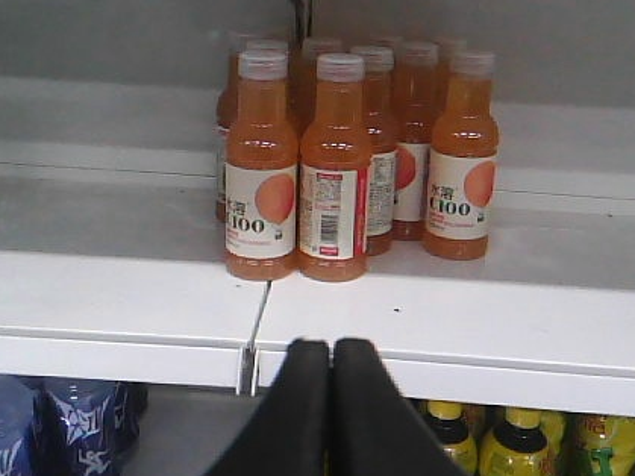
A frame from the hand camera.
<question>Tell me how far into the scene the surface at (x=56, y=403) sits, measured from the camera.
A: 1148 millimetres
B: 503 millimetres
C: 760 millimetres
D: 1734 millimetres</question>
<answer>C</answer>
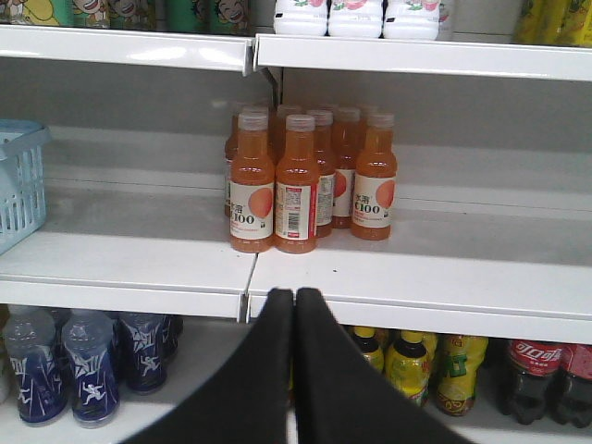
<question>Tell me how far into the scene the surface at (x=413, y=203) sits, measured from the camera.
A: 871 millimetres
B: 483 millimetres
C: 148 millimetres
D: 268 millimetres</question>
<answer>A</answer>
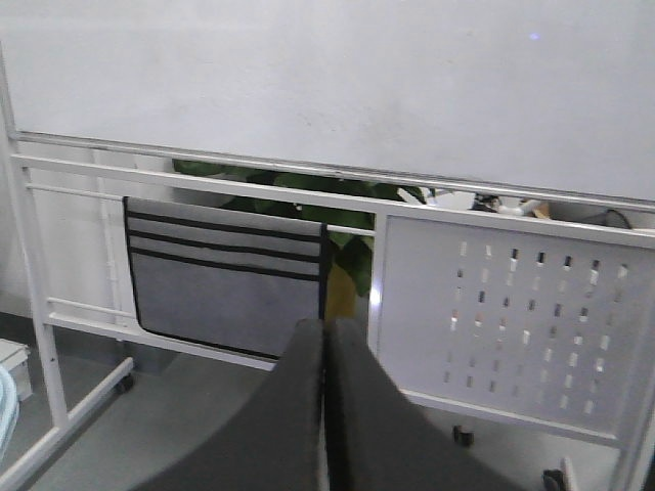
<question>Tell me how far into the scene the surface at (x=412, y=112) sits, measured from the camera.
A: 779 millimetres
B: 84 millimetres
C: 371 millimetres
D: 176 millimetres</question>
<answer>A</answer>
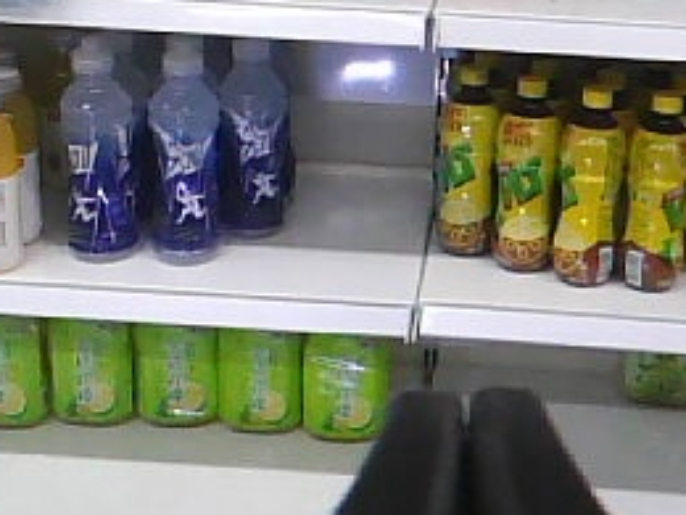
<question>Tell me how far into the scene the surface at (x=106, y=186) sits, measured from the camera.
A: 1353 millimetres
B: 4248 millimetres
C: 2397 millimetres
D: 763 millimetres</question>
<answer>A</answer>
